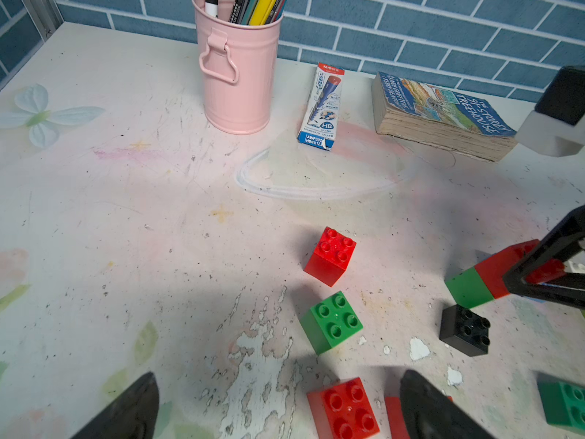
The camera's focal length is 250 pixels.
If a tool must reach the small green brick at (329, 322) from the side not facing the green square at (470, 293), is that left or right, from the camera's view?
Left
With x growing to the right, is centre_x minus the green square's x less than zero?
Yes
